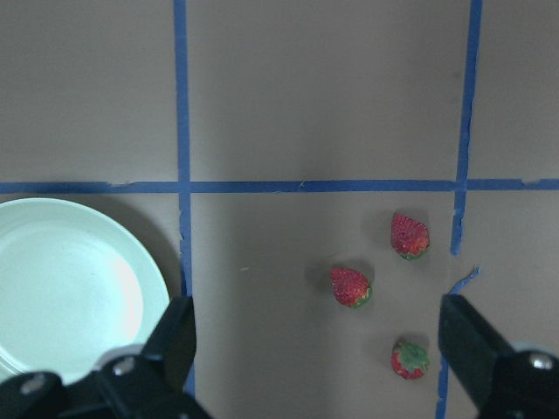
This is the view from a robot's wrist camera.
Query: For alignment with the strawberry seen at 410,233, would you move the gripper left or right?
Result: right
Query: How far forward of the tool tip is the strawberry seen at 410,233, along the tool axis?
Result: 177 millimeters
